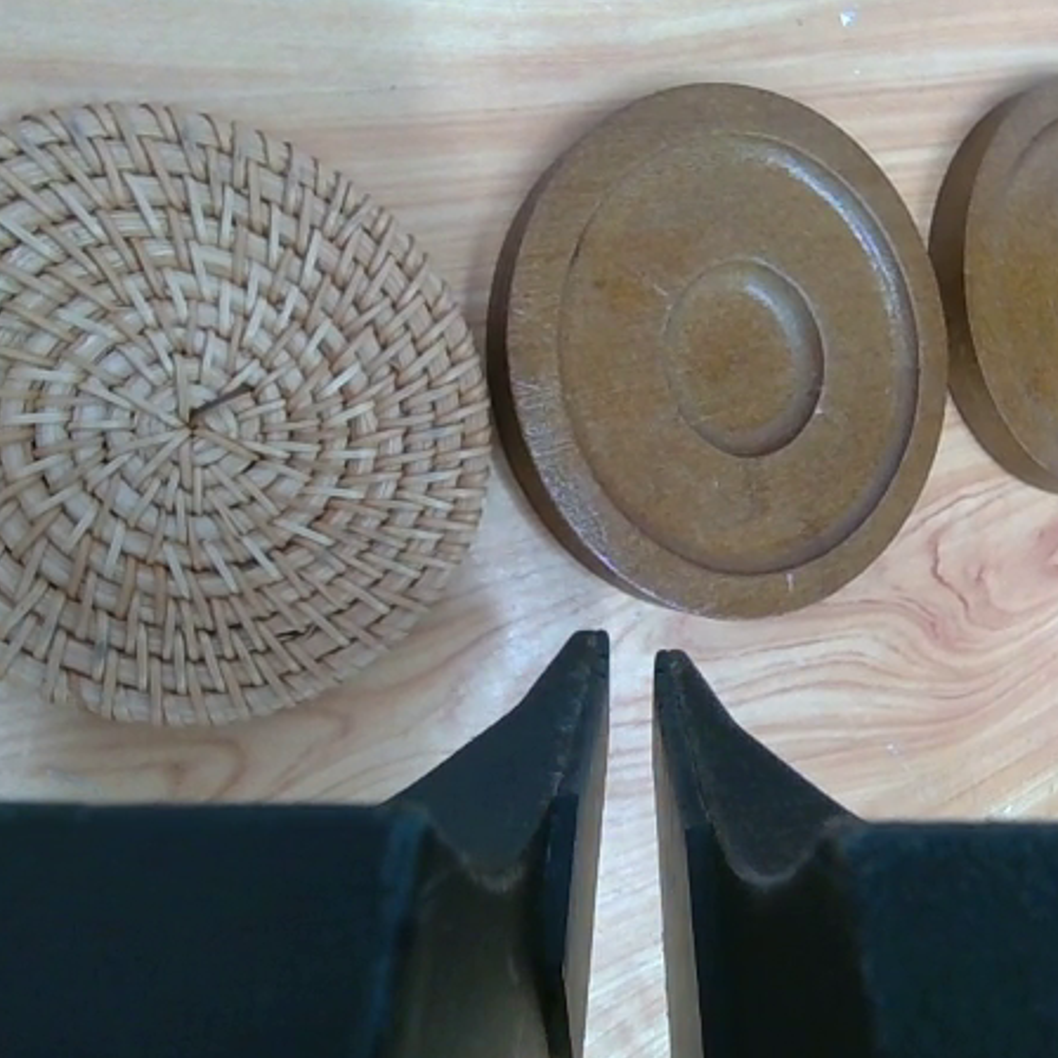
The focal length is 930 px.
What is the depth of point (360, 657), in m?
0.161
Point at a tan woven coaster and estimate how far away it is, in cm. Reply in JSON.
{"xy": [178, 416], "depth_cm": 14.7}
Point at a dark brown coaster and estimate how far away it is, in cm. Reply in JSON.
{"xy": [719, 336], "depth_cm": 19.4}
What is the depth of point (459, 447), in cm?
16.7
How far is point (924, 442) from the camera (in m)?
0.214
